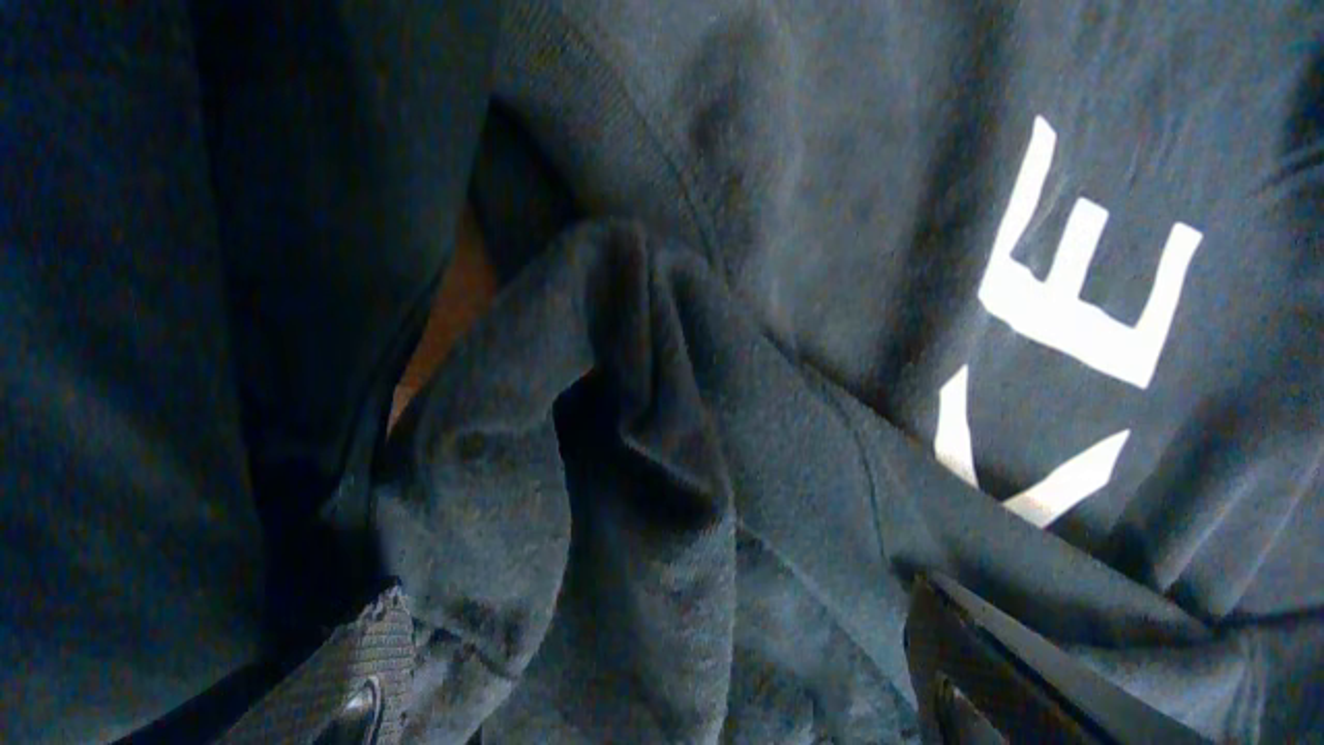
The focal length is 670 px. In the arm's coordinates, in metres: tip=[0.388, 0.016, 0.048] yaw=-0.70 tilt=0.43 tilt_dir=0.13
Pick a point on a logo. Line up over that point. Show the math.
Logo: pixel (1076, 330)
Where the gripper would land: (581, 488)
Gap right in the picture ≈ 0.143 m
Gap up in the picture ≈ 0.033 m
Picture right, in the arm's axes = (cos(yaw), sin(yaw)) = (cos(-0.70), sin(-0.70)) = (0.765, -0.644)
Picture up, in the arm's axes = (-sin(yaw), cos(yaw)) = (0.644, 0.765)
Move = gap right × picture right + gap up × picture up = 0.143 × (0.765, -0.644) + 0.033 × (0.644, 0.765) = (0.131, -0.067) m
New position = tip + move = (0.388, 0.016) + (0.131, -0.067) = (0.519, -0.051) m
Length of the move = √(0.131² + (-0.067)²) = 0.147 m
Lined up before moving (within 0.02 m)? 0.147 ≥ 0.02, so no
